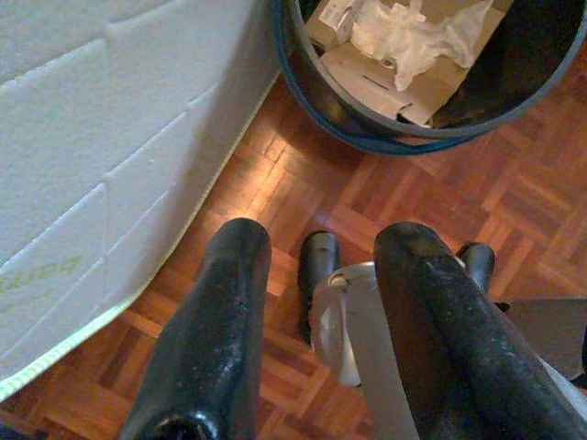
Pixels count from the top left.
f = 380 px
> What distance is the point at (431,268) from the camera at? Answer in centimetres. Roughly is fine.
8 cm
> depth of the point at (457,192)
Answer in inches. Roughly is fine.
25 in
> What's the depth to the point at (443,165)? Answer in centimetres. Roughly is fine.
63 cm
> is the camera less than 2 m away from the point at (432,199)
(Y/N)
Y
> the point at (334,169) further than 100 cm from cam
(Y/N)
N
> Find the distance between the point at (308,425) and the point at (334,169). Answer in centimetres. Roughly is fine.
47 cm
